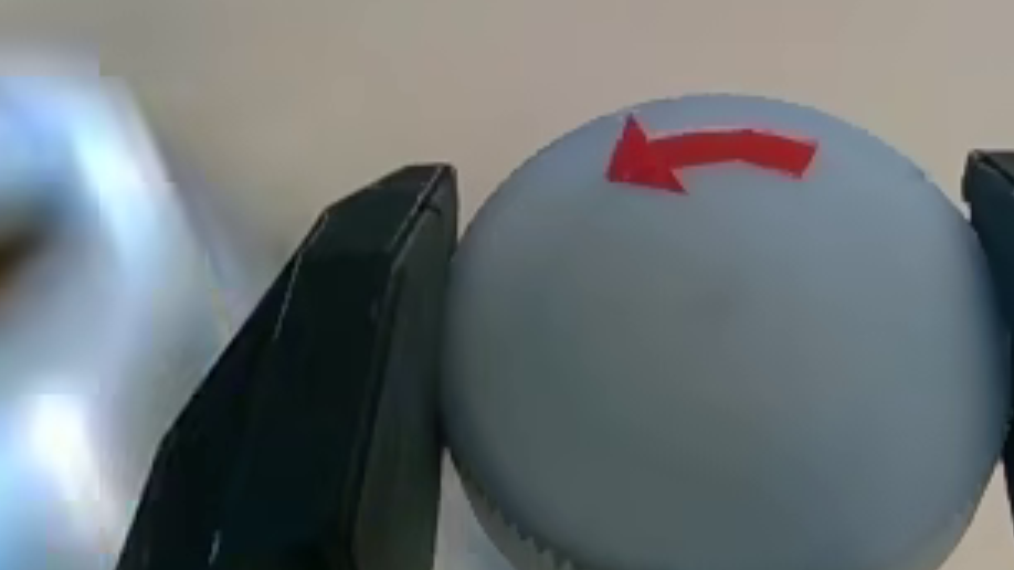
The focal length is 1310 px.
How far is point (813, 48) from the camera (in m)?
0.421
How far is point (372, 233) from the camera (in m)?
0.104
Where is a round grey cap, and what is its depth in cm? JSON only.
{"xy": [720, 359], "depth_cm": 10.6}
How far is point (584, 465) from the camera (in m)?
0.103
